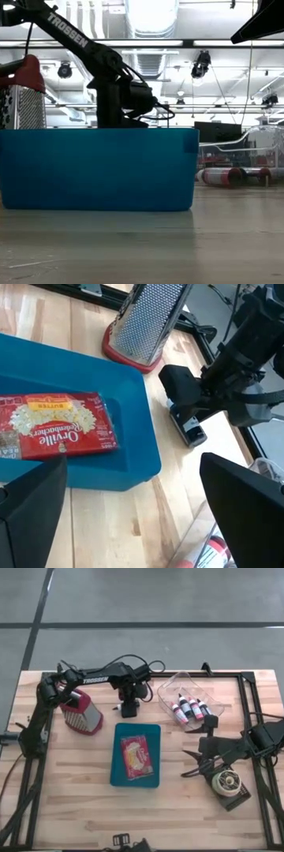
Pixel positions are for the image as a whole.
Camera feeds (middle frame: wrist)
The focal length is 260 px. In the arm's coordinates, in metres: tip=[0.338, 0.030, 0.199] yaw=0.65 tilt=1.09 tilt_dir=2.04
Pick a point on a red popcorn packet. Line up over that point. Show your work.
Red popcorn packet: pixel (54, 426)
Spot straight below the gripper: (60, 567)
Gap right in the image ≈ -0.035 m
Gap up in the image ≈ 0.161 m
Image right, in the arm's axes = (cos(yaw), sin(yaw)) = (cos(0.65), sin(0.65)) = (0.796, 0.605)
Image up, in the arm's axes = (-sin(yaw), cos(yaw)) = (-0.605, 0.796)
Move = gap right × image right + gap up × image up = -0.035 × (0.796, 0.605) + 0.161 × (-0.605, 0.796) = (-0.125, 0.107) m
Goal = tip + move = (0.338, 0.030) + (-0.125, 0.107) = (0.213, 0.137) m
Distance to move = √((-0.125)² + 0.107²) = 0.165 m
Already lined up (within 0.02 m)? 0.165 ≥ 0.02, so no
